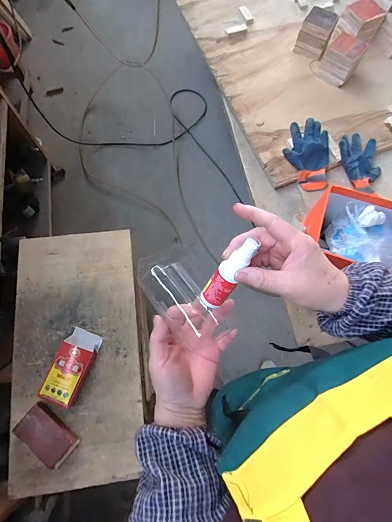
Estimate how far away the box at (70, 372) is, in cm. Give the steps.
Edges: (87, 331), (53, 403)
Actual span ≈ 18.3 cm
Span in pixels = √((87 − 53)² + (403 − 331)²) = 80 px
Focal length ≈ 300 px
Distance from the camera = focal length × actual span / span in pixels = 300 × 18.3 / 80 = 68.6 cm
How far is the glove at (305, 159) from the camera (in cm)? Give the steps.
Edges: (310, 117), (309, 191)
Actual span ≈ 19.4 cm
Span in pixels = √((310 − 309)² + (191 − 117)²) = 74 px
Distance from the camera = focal length × actual span / span in pixels = 300 × 19.4 / 74 = 78.6 cm
